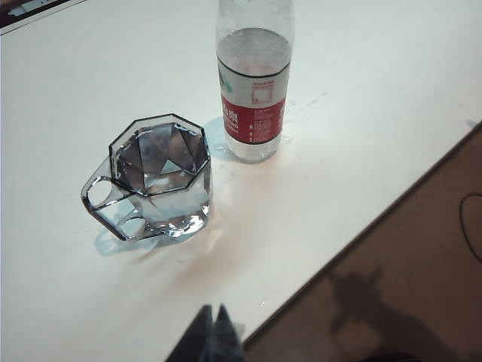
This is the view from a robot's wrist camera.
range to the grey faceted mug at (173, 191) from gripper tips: 17.5 centimetres.
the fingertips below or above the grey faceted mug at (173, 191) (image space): Below.
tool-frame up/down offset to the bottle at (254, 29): Up by 5.4 centimetres.
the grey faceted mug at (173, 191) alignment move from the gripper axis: Left by 4.9 centimetres, down by 5.4 centimetres.
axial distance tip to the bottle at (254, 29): 22.0 centimetres.
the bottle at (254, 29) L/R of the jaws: Right.
